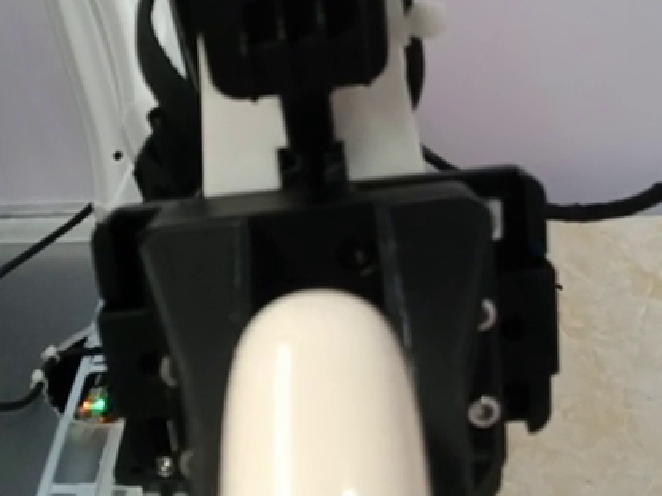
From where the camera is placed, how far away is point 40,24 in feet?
2.075

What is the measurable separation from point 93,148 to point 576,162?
0.455 meters

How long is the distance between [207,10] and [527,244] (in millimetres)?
87

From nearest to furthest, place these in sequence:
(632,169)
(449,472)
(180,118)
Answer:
1. (449,472)
2. (180,118)
3. (632,169)

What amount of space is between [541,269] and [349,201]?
51mm

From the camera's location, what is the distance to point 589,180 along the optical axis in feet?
2.387

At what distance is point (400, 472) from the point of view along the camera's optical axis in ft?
0.275

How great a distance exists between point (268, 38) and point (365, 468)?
0.301 ft

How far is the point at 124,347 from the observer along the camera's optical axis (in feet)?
0.588

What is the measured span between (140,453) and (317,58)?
10.2cm

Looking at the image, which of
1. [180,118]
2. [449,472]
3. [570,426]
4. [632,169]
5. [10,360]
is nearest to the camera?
[449,472]

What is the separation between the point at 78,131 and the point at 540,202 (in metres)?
0.592

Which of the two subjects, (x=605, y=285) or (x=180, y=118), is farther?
(x=605, y=285)

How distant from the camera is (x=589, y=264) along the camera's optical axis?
64.1 cm

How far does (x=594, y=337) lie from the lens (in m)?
0.575

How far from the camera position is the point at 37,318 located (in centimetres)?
62.1

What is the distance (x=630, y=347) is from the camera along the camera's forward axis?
0.566 meters

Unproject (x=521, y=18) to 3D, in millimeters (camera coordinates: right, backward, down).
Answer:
(155, -633, -185)

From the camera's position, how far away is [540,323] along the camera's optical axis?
0.186 meters

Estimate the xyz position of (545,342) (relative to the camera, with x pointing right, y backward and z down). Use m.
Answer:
(0.050, -0.187, 0.022)

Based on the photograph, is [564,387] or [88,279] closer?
[564,387]

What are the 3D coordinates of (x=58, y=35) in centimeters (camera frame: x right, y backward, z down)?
(-14.8, -41.7, -11.4)

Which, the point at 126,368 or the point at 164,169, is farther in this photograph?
the point at 164,169
